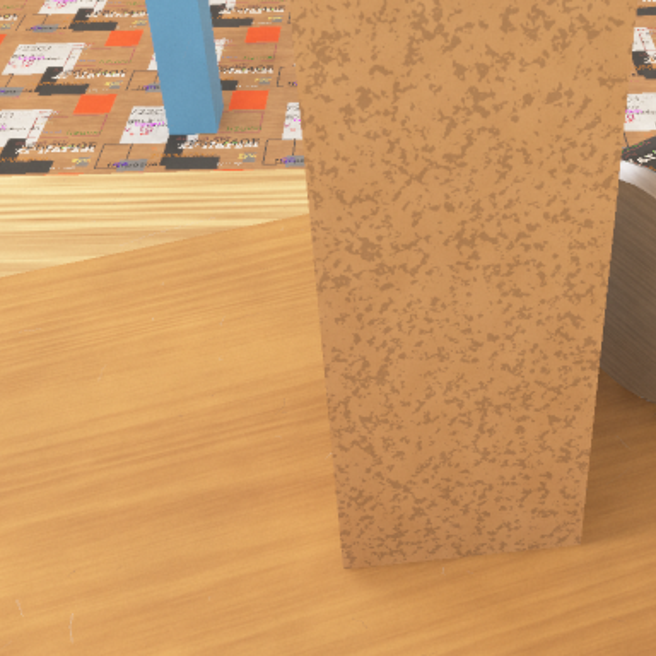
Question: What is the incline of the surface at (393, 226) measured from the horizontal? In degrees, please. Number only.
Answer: 90

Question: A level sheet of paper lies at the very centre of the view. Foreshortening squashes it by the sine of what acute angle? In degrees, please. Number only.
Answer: 39

